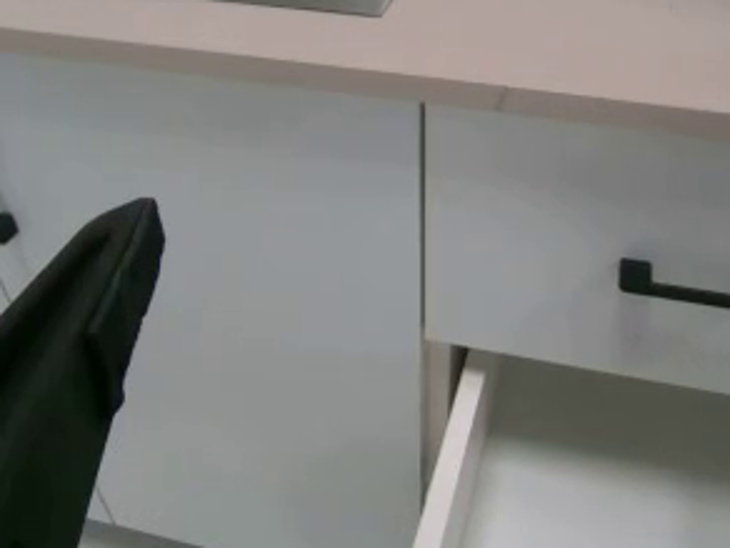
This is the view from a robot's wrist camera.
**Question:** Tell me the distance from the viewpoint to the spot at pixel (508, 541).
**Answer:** 27.5 inches

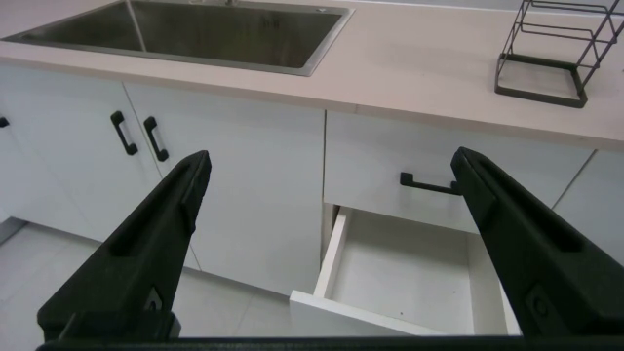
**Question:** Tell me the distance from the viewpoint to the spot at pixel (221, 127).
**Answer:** 23.2 inches

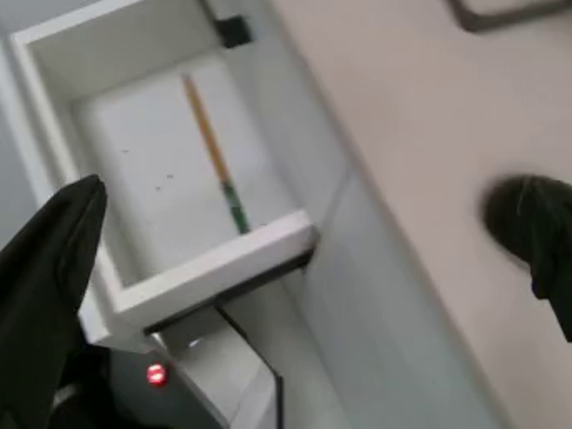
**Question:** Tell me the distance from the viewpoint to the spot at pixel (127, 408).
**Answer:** 29.4 inches

